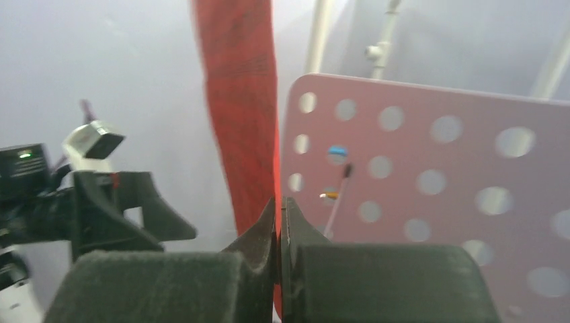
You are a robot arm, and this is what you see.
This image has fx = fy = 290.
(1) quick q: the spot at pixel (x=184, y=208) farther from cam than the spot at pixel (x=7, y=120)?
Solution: yes
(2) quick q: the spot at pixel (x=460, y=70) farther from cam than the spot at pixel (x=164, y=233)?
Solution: yes
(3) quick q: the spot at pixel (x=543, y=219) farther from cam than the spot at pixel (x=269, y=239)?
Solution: yes
